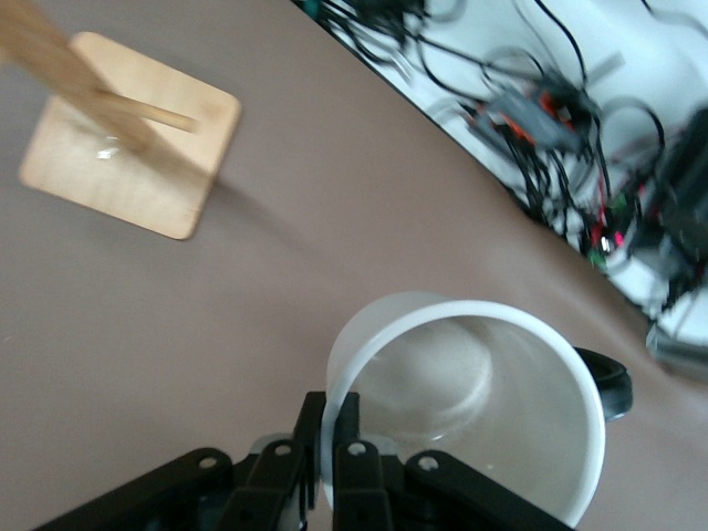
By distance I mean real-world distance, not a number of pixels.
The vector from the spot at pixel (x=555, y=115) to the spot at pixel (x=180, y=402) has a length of 21.5 inches.
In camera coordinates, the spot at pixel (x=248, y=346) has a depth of 18.4 inches.
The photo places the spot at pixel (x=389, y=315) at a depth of 6.0 inches.
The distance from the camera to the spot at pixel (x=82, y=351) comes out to 16.8 inches.
